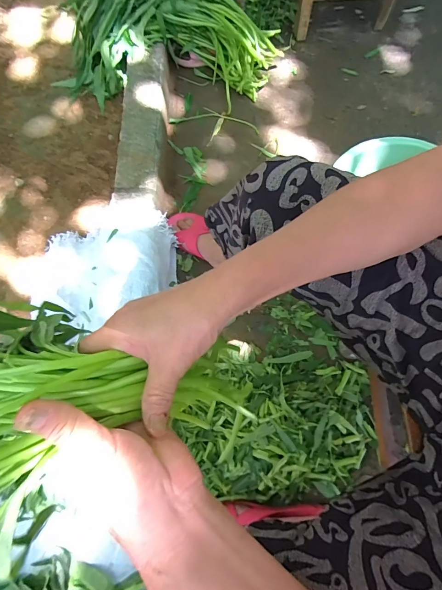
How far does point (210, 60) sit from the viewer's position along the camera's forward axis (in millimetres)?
971

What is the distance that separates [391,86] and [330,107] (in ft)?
0.746

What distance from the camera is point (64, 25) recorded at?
103.5cm

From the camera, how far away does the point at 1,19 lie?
3.428 ft

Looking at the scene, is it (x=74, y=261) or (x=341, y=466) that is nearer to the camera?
(x=341, y=466)

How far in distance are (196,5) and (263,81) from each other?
0.265 meters

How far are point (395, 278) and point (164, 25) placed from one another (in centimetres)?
94.3

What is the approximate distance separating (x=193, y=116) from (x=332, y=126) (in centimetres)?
40.5

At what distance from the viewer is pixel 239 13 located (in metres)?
0.847

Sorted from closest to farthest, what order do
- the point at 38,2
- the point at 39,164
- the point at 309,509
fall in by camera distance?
1. the point at 309,509
2. the point at 39,164
3. the point at 38,2

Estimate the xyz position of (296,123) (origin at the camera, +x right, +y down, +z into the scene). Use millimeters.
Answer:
(220, -500, 937)

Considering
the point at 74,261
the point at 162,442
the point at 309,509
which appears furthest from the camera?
the point at 74,261

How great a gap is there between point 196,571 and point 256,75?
113.9 centimetres

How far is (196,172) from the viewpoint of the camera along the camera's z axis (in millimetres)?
879

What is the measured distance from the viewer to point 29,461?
0.242 meters

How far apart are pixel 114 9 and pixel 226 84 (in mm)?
329

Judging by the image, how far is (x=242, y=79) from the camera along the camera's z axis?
3.017ft

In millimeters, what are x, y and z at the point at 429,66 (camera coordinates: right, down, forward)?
(673, -737, 1001)

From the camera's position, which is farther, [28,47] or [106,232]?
[28,47]

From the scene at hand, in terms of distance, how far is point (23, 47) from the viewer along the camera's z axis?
1008 millimetres

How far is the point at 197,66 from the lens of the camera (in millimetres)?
996

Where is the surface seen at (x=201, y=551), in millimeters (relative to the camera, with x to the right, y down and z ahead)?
(-10, 146, 213)
